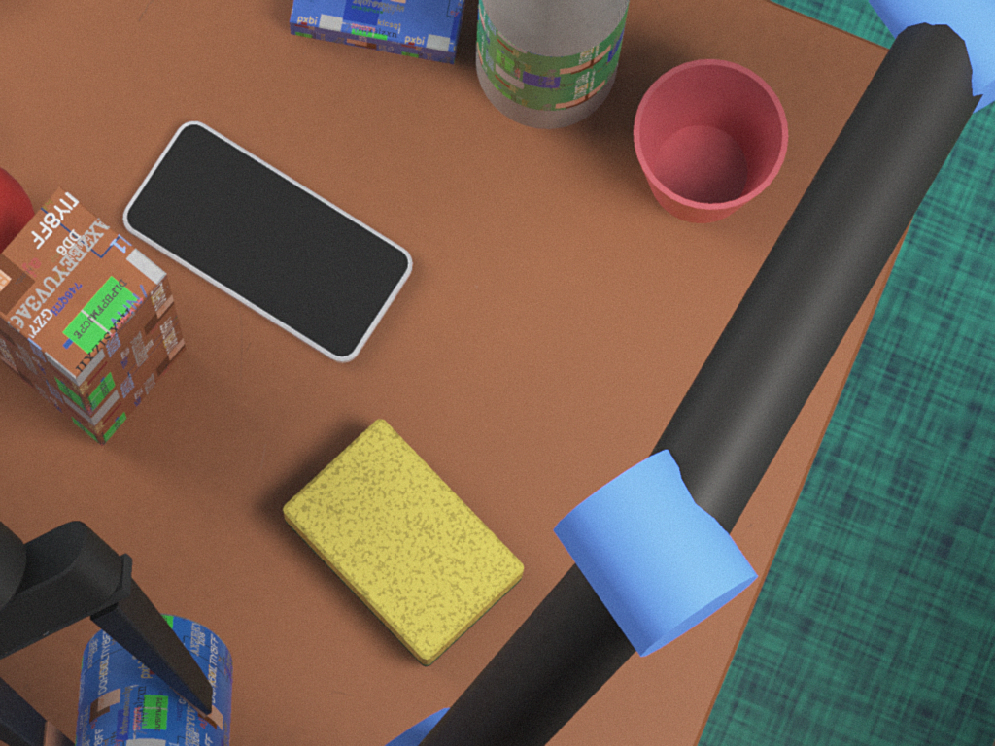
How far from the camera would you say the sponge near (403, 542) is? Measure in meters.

About 2.32 m.

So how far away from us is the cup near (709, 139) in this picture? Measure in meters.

About 2.39 m.

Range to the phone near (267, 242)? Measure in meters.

About 2.37 m.

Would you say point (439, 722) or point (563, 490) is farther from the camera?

Point (563, 490).

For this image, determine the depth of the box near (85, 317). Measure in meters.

About 2.17 m.

